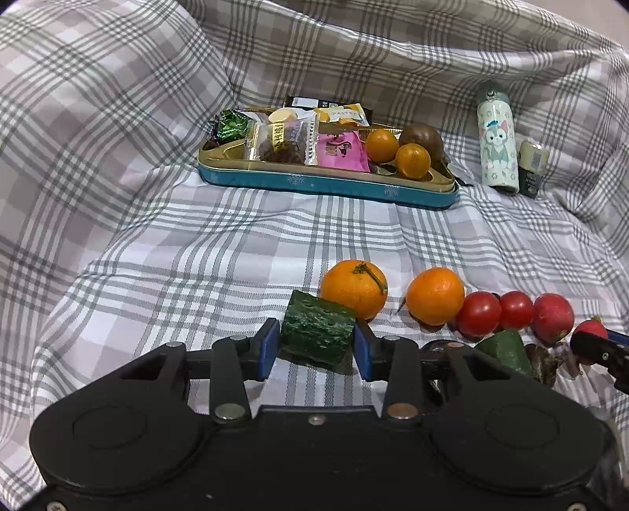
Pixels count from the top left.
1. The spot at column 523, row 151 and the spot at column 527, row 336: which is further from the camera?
The spot at column 523, row 151
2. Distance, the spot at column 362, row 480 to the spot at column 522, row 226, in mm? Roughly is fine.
Approx. 389 millimeters
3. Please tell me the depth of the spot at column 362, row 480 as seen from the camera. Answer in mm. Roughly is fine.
Approx. 41 millimeters
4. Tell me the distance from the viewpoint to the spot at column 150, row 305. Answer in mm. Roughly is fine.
Approx. 172 millimeters
